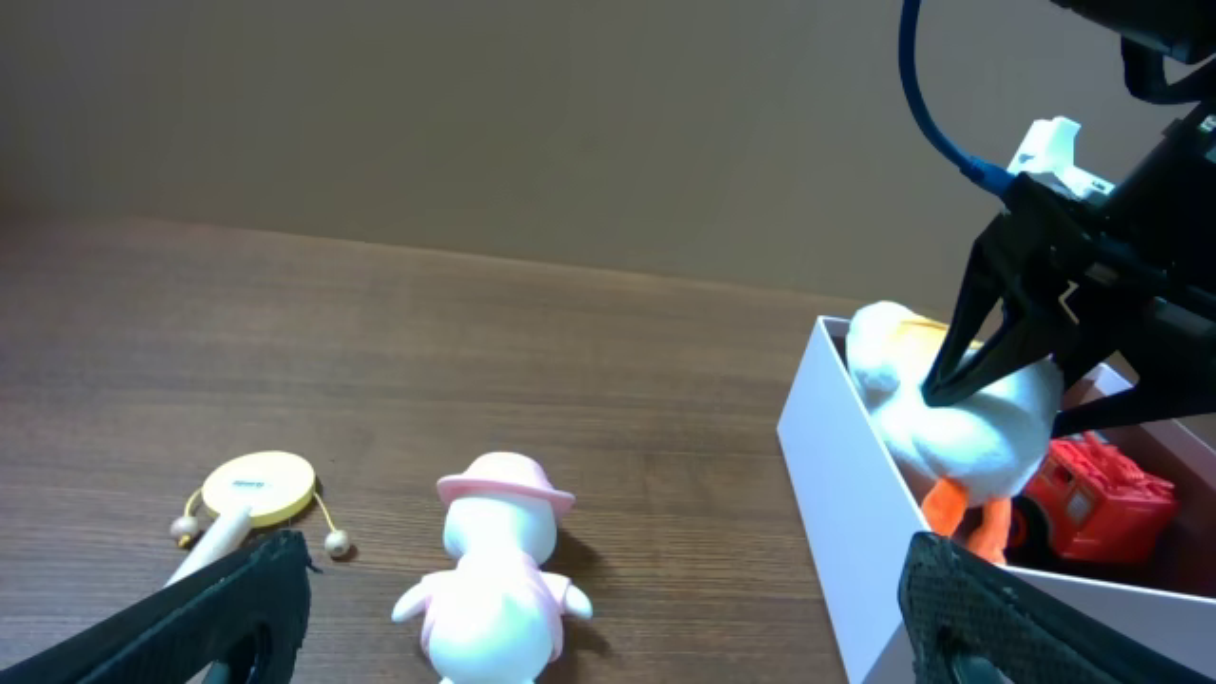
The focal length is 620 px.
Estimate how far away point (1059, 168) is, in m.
0.275
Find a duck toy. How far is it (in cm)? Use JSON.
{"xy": [496, 605], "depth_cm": 23.2}
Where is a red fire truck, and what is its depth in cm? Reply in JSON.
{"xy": [1095, 506], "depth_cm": 31.2}
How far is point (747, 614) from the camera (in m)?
0.296
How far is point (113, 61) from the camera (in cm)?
50.6
